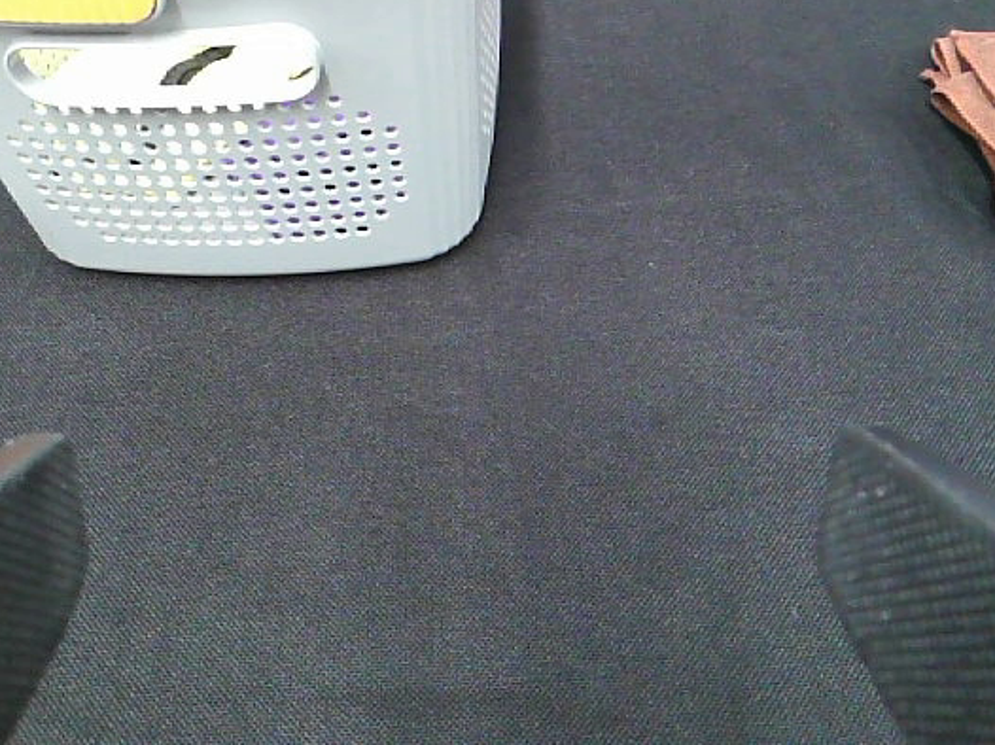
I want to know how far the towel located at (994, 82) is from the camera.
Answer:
463 mm
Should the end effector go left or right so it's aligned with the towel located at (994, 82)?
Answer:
Right
